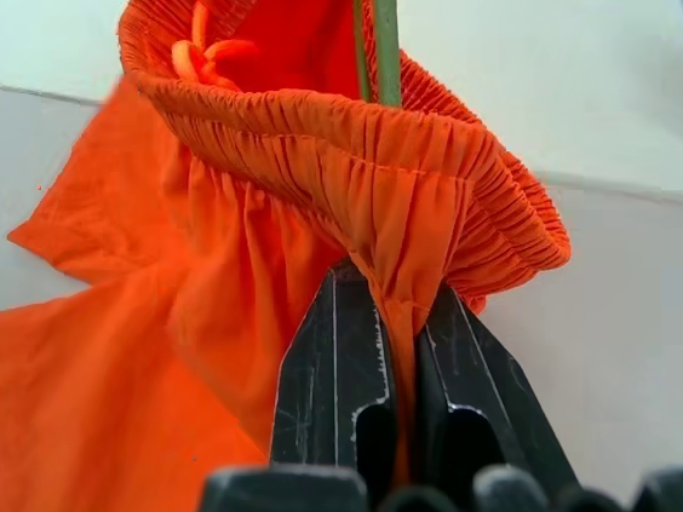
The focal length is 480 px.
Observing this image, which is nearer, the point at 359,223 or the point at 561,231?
the point at 359,223

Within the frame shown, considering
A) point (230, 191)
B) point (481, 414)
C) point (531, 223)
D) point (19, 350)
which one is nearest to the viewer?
point (481, 414)

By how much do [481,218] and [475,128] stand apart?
0.062 feet

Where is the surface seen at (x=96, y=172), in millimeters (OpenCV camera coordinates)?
(-141, -48, 273)

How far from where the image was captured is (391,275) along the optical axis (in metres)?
0.068

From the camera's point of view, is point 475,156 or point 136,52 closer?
point 475,156

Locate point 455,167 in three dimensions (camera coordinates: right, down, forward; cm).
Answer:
(1.5, -1.2, 6.3)

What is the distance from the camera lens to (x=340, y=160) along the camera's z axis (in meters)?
0.068

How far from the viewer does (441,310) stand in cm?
6.8

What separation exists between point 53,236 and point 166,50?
16.4cm

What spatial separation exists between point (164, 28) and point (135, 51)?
0.049 ft

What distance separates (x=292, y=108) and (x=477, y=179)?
0.094 ft

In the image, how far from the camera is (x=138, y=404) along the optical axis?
21.0cm

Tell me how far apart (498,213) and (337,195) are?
0.086 ft

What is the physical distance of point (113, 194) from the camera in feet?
0.869

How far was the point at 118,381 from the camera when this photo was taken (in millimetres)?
211

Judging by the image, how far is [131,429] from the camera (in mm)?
206

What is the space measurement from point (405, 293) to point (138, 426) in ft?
0.599

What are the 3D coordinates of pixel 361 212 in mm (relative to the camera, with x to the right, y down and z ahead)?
(3, -6, 68)

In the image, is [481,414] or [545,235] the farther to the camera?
[545,235]

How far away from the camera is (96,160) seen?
10.96 inches

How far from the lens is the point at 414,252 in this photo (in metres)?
0.067

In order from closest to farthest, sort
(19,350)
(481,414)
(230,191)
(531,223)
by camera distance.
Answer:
(481,414)
(531,223)
(230,191)
(19,350)
